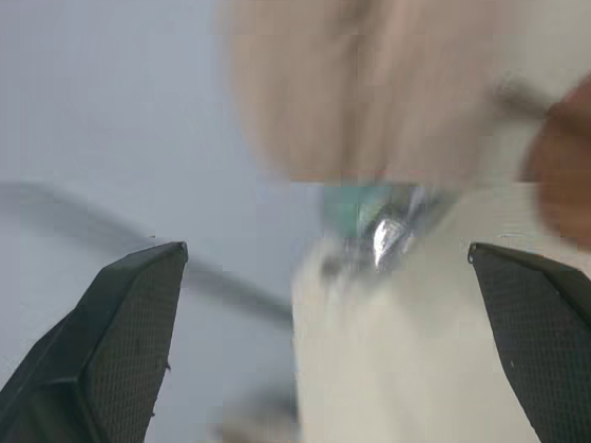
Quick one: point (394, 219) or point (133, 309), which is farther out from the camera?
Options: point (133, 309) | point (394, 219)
point (394, 219)
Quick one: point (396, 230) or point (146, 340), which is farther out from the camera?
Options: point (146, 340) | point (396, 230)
point (396, 230)
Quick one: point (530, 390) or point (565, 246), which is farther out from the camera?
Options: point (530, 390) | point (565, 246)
point (565, 246)
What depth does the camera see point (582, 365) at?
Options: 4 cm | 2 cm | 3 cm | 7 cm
7 cm
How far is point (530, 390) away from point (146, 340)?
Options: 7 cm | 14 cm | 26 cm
7 cm
